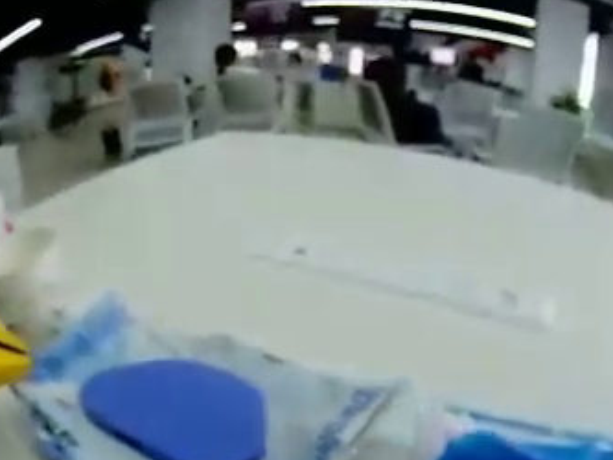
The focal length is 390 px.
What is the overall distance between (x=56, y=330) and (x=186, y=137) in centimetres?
274.2

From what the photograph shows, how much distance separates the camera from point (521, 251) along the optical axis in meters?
0.393

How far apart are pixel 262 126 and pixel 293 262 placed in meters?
2.564

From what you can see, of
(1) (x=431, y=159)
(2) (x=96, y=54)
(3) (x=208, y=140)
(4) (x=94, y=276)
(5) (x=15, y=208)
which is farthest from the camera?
(2) (x=96, y=54)

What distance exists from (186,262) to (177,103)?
8.715 ft

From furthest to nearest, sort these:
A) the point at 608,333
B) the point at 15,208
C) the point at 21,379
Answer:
the point at 15,208 > the point at 608,333 > the point at 21,379

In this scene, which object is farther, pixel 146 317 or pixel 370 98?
pixel 370 98

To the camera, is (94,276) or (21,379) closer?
(21,379)

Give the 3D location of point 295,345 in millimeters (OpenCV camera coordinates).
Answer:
(-7, 76, 250)

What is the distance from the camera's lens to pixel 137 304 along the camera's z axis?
29.3 centimetres

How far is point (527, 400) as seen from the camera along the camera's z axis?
199 mm

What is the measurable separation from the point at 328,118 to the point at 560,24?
11.432 ft

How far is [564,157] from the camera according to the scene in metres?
1.791

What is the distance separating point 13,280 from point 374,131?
2.006 meters

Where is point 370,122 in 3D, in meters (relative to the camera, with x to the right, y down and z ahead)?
(0.341, -0.595, 2.057)

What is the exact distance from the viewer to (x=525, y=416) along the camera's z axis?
0.187 m

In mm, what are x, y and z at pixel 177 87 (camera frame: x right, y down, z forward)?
(-931, -1083, 2643)

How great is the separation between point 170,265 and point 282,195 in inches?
8.38

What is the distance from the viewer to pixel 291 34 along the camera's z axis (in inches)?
125.19

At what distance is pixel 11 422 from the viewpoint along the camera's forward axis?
0.563 ft

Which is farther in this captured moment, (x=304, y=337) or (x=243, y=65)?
(x=243, y=65)

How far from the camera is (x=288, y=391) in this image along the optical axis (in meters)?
0.196

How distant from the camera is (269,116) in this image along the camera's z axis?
2.754 m
